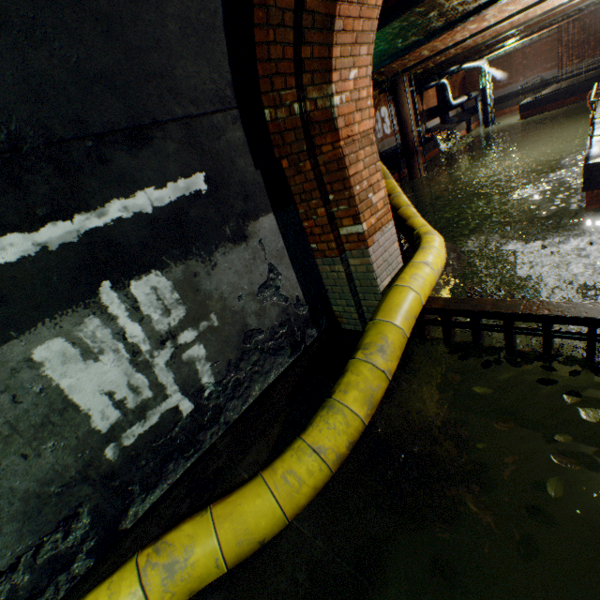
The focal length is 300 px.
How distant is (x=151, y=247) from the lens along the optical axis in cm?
227

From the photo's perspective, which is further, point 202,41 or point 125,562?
point 202,41

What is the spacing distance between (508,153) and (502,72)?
913 cm

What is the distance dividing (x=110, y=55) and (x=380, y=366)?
2.99 metres

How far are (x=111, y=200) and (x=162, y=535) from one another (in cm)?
238

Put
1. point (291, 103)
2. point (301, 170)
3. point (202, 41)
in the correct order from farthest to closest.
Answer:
point (301, 170)
point (291, 103)
point (202, 41)

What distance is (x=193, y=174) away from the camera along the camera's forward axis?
8.04 ft

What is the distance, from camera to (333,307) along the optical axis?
382 centimetres

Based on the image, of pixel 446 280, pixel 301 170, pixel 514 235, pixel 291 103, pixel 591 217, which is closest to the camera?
pixel 291 103

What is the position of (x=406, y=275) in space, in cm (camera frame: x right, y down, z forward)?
(120, -28, 338)

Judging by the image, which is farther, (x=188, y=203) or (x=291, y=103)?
(x=291, y=103)

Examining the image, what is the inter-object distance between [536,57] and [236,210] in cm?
4600

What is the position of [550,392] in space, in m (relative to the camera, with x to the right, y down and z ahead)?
(2.35, 0.87, 2.82)

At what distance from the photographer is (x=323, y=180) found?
10.1ft

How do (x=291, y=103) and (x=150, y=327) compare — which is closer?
(x=150, y=327)

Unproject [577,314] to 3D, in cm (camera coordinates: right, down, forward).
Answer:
(235, 12, 255)

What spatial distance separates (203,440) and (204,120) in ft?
8.97

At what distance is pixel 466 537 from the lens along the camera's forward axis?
83.1 inches

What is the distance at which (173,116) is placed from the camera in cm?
225

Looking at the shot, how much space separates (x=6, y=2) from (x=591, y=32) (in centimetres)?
3690

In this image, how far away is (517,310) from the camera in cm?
284

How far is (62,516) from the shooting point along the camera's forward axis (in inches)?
78.0

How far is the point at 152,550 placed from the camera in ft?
6.57
